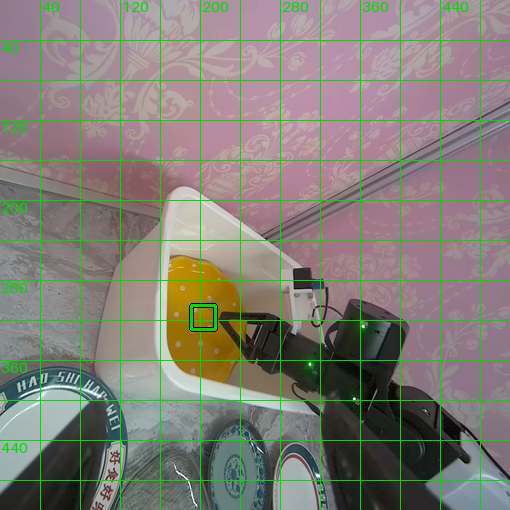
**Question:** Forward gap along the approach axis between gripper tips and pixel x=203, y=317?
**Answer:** 0.312 m

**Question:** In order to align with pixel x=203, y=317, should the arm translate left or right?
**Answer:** left

